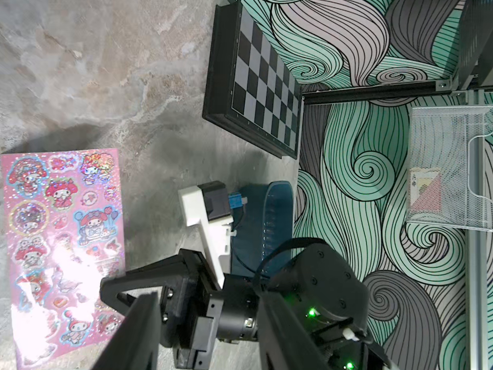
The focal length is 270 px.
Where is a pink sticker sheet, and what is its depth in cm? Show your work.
Position in the image: (64, 211)
Opposite edges: (59, 152), (72, 350)
Size in the image = √((72 − 59)² + (350 − 152)²) = 198 px
Actual size ≈ 15.8 cm
Distance from the camera = focal length × actual size / size in the image = 270 × 15.8 / 198 = 21.5 cm
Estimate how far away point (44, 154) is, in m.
0.22
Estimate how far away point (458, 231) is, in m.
0.66
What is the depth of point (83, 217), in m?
0.23
